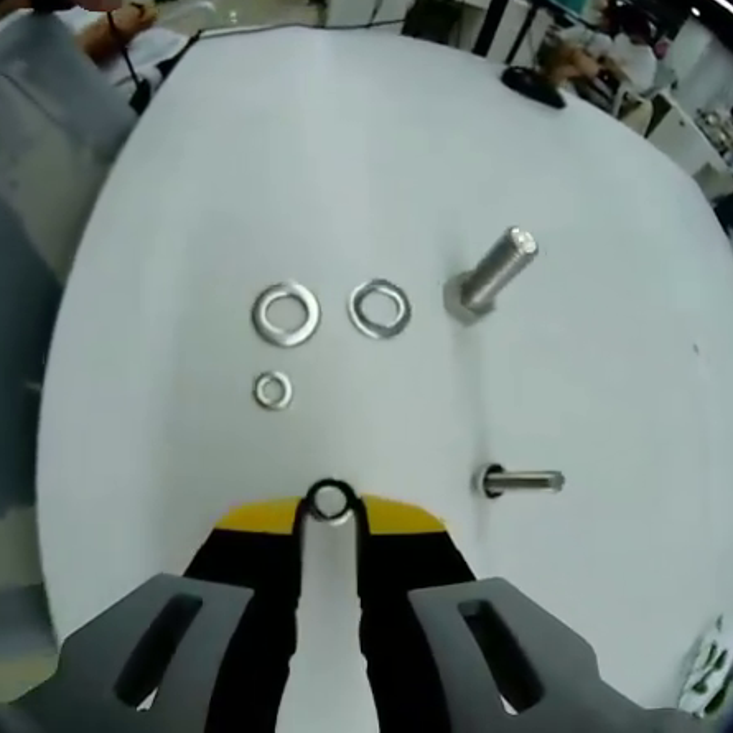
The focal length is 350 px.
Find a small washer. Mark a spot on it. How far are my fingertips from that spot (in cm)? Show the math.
Where the fingertips would meet: pixel (328, 506), depth ≈ 12.5 cm
Small washer: pixel (379, 287), depth ≈ 19.5 cm
Forward = object depth − fingertip depth = 19.5 − 12.5 = 7.0 cm
Right of the fingertips ≈ 3.1 cm
Down from the fingertips ≈ -9.5 cm
Straight-line distance = √(forward² + right² + down²) = √(7.0² + 3.1² + (-9.5)²) = 12.2 cm
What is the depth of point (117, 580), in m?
0.132
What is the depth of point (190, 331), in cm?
18.0
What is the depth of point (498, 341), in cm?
19.1
